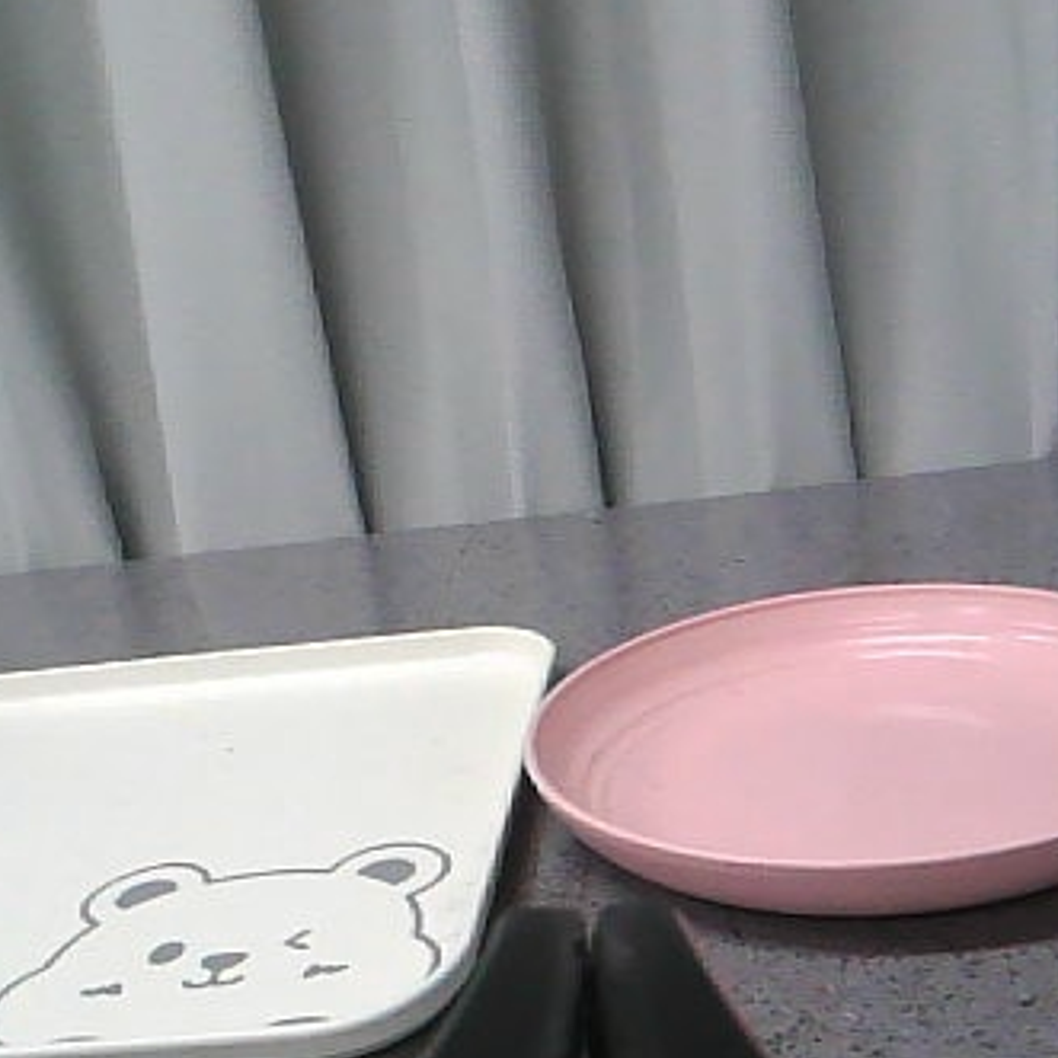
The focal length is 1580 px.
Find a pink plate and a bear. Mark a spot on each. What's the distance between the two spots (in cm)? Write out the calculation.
Pink plate: pixel (934, 743), depth ≈ 47.1 cm
Bear: pixel (183, 950), depth ≈ 41.5 cm
Offset in the image plane ≈ 21.5 cm
Depth offset = 47.1 - 41.5 = 5.6 cm
Distance = sqrt(offset in the image plane^2 + depth offset^2) = sqrt(21.5^2 + 5.6^2) = 22.2 cm
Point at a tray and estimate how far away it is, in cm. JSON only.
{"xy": [218, 861], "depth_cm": 46.2}
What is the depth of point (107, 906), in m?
0.445
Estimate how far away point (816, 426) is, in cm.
79.6
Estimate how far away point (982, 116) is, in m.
0.751
